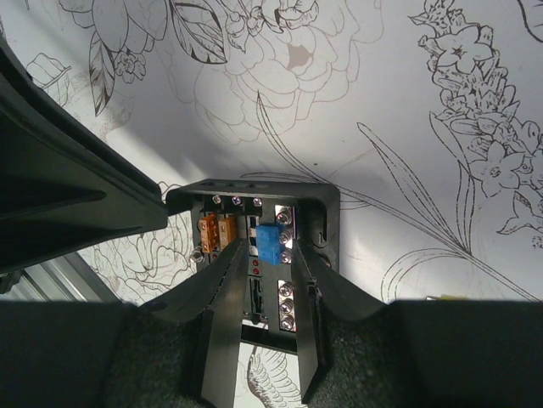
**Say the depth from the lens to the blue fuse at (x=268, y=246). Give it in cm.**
16.5 centimetres

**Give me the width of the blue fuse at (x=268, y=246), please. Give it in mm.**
12 millimetres

